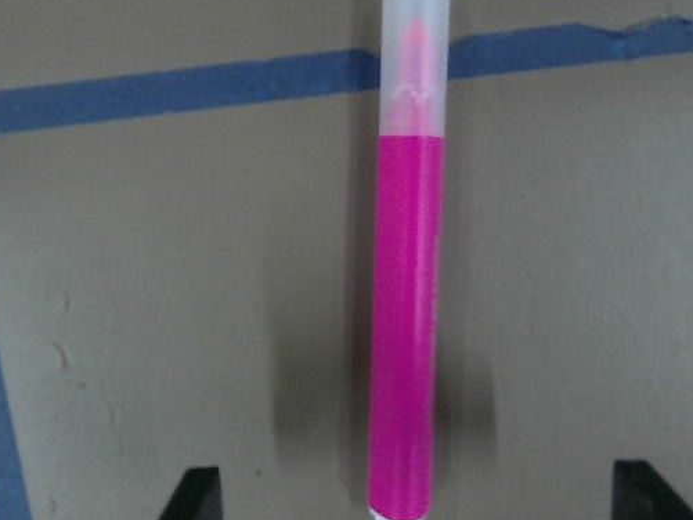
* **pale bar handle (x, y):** no pale bar handle in this image
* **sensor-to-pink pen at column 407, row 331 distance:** 151 millimetres
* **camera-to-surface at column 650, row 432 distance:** 170 millimetres
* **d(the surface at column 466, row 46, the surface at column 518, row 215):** 43 millimetres
